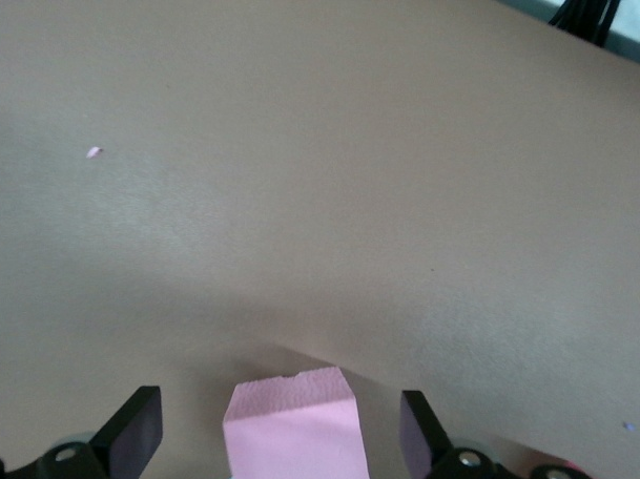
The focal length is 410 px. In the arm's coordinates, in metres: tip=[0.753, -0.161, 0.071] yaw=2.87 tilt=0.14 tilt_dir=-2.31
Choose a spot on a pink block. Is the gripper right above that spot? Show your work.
Pink block: at (293, 436)
Going straight down, the gripper lands at: (281, 368)
Gap right in the image: about 0.005 m
Gap up in the image: about -0.015 m
Image right, in the arm's axes = (cos(yaw), sin(yaw)) = (cos(2.87), sin(2.87)) = (-0.963, 0.268)
Image up, in the arm's axes = (-sin(yaw), cos(yaw)) = (-0.268, -0.963)
Move = gap right * image right + gap up * image up = 0.005 * (-0.963, 0.268) + (-0.015) * (-0.268, -0.963) = (-0.001, 0.016) m
New position = tip + move = (0.753, -0.161) + (-0.001, 0.016) = (0.752, -0.145) m
Length of the move = sqrt((-0.001)^2 + 0.016^2) = 0.016 m
Lined up (within 0.02 m)? 0.016 < 0.02, so yes
